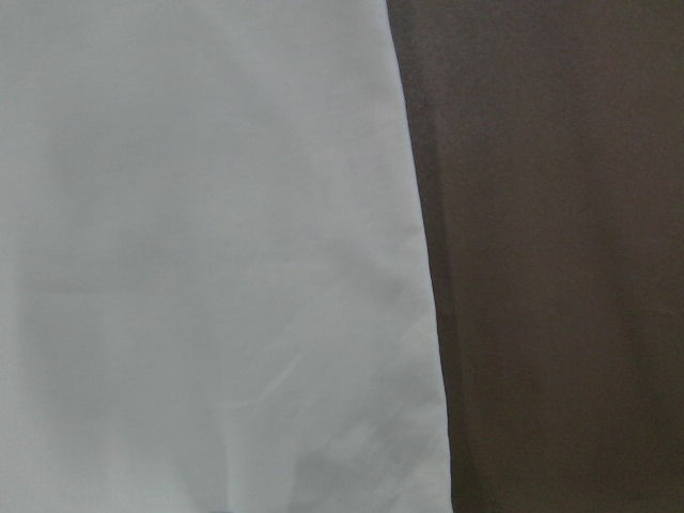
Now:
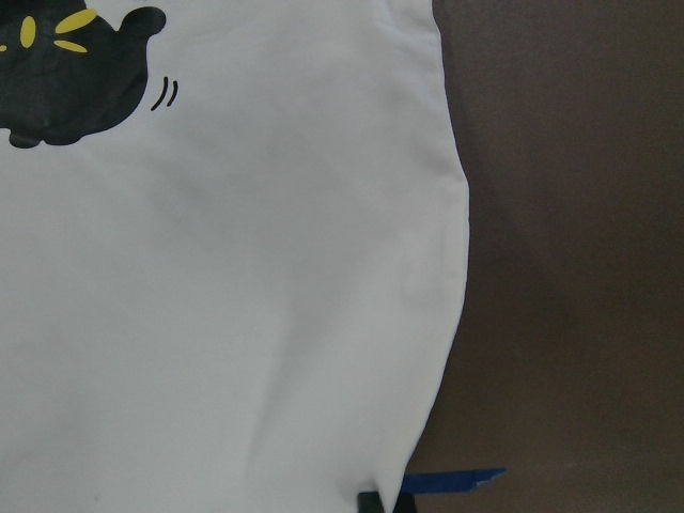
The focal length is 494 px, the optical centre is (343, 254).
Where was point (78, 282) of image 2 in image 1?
out of view
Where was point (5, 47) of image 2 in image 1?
out of view
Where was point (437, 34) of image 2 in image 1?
out of view
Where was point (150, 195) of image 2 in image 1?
out of view
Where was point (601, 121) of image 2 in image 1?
out of view
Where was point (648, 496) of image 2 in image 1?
out of view
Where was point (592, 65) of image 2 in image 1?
out of view
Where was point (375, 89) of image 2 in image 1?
out of view
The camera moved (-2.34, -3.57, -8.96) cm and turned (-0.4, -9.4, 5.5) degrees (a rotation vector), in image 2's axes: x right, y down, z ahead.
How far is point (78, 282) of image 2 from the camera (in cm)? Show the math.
In image 1: out of view, so can't triangulate
Depth by eye ≈ 28.6 cm
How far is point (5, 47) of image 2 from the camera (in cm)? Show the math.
In image 1: out of view, so can't triangulate
Depth by eye ≈ 30.3 cm
